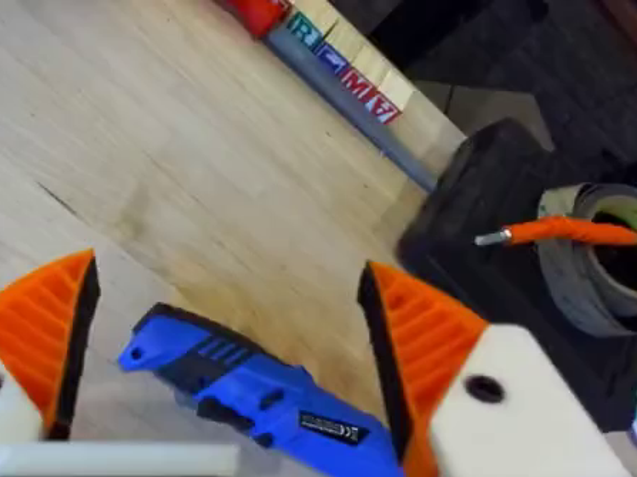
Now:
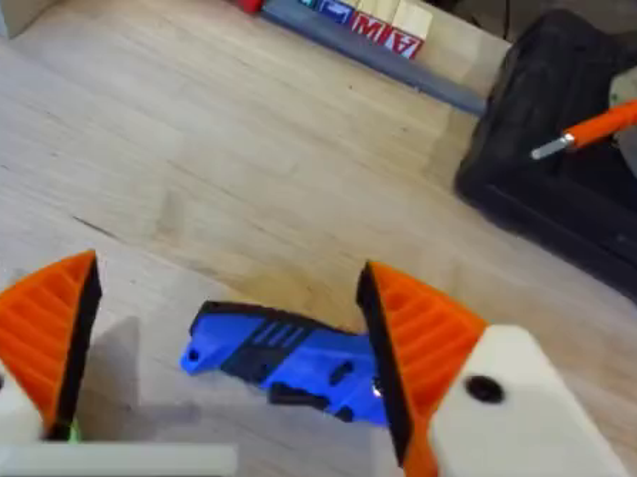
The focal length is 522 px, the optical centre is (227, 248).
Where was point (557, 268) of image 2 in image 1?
hidden
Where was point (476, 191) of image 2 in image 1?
[417, 259]
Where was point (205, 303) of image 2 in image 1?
[157, 305]
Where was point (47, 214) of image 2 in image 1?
[13, 174]
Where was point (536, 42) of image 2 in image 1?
[492, 143]
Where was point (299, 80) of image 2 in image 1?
[285, 113]
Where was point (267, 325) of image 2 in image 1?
[212, 339]
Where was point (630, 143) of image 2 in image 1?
[547, 250]
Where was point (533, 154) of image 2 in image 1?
[476, 240]
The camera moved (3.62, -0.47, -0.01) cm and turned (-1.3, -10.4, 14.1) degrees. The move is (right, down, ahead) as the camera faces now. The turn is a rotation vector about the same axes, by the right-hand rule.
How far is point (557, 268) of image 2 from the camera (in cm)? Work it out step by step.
Match in image 1: hidden, so can't triangulate
Depth by eye ≈ 39.6 cm
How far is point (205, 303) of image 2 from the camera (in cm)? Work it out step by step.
Match in image 1: (157, 305)
Lens distortion: small
With the camera's turn undone = (157, 305) rotated by (1.3, 10.4, -14.1) degrees = (266, 296)
Disparity in x = 266 − 205 = 61 px
Pixels from centre = 266 − 227 = 39 px
Depth = (focal length × move right − pixels from centre × move ahead) ÷ disparity = (522 × 3.62 − 39 × (-0.01)) ÷ 61 = (1889.64 − (-0.39)) ÷ 61 = 1890.03 ÷ 61 = 31.0 cm
